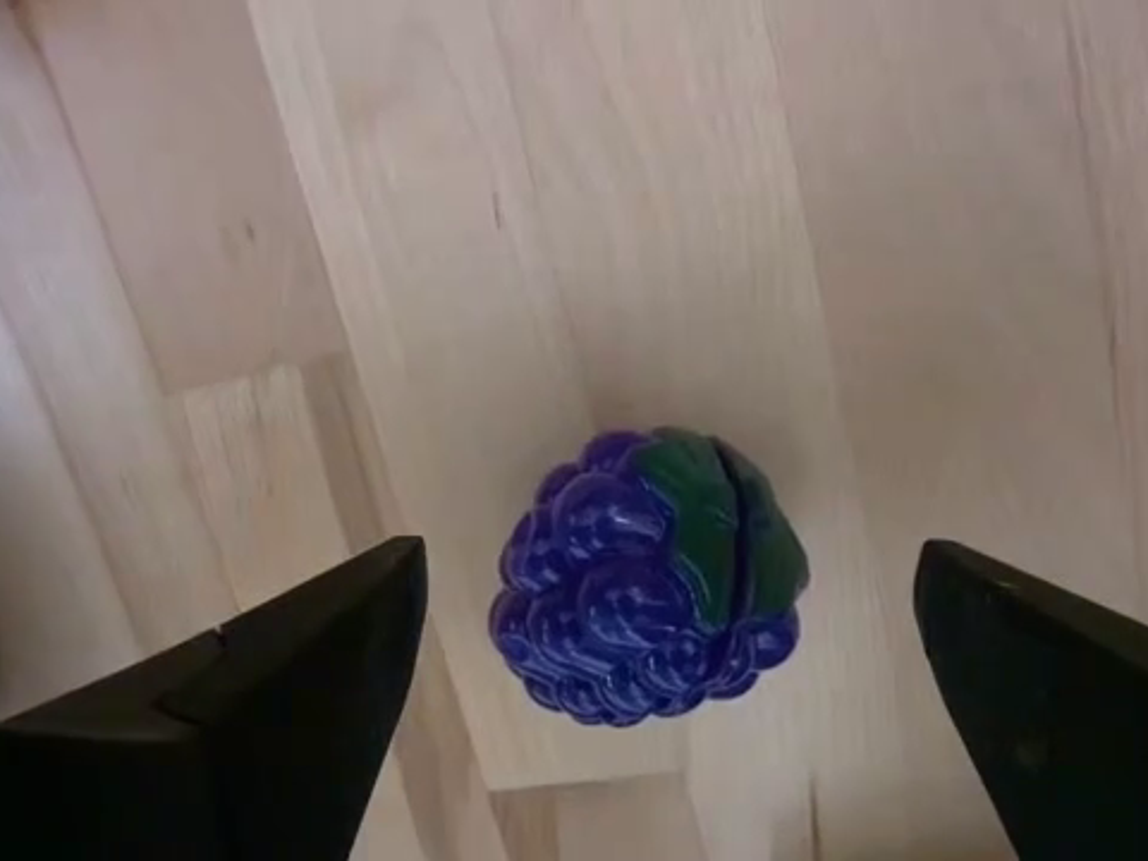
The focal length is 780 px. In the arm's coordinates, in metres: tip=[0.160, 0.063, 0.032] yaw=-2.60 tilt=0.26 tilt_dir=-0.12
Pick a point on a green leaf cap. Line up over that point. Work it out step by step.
Green leaf cap: pixel (704, 532)
Spot straight below the gripper: (677, 571)
Error right in the image ~ 0.004 m
Error up in the image ~ 0.005 m
Image right, in the arm's axes = (cos(yaw), sin(yaw)) = (cos(-2.60), sin(-2.60)) = (-0.857, -0.516)
Image up, in the arm's axes = (-sin(yaw), cos(yaw)) = (0.516, -0.857)
Move = error right * image right + error up * image up = 0.004 * (-0.857, -0.516) + 0.005 * (0.516, -0.857) = (-0.001, -0.006) m
New position = tip + move = (0.160, 0.063) + (-0.001, -0.006) = (0.159, 0.057) m
Distance to move = sqrt((-0.001)**2 + (-0.006)**2) = 0.006 m
Lined up to begin with (within 0.02 m)? 0.006 < 0.02, so yes
